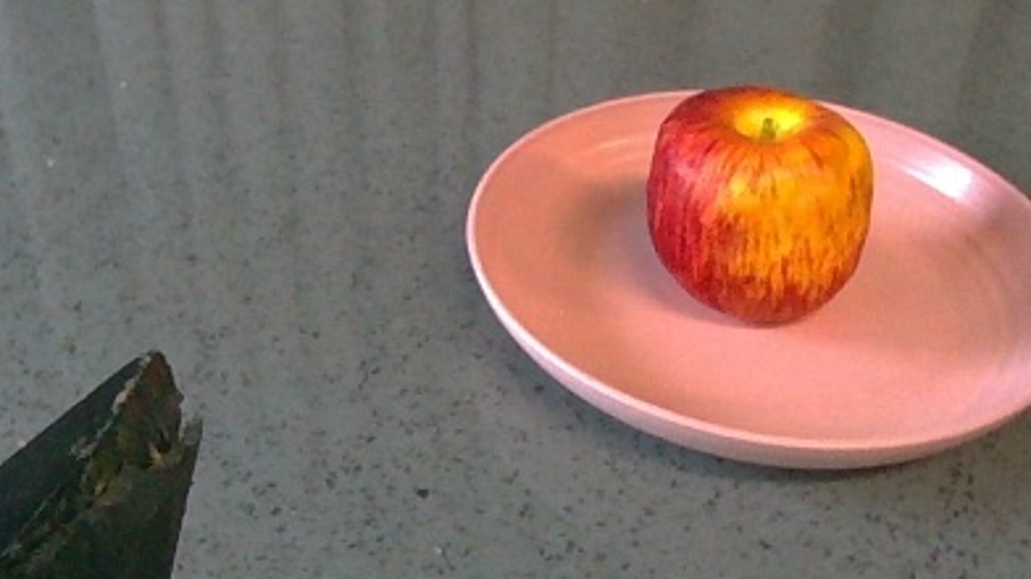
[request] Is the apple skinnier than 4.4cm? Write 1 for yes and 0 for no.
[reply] 0
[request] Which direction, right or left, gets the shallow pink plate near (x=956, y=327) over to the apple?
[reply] left
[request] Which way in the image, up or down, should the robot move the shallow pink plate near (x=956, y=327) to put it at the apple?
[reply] up
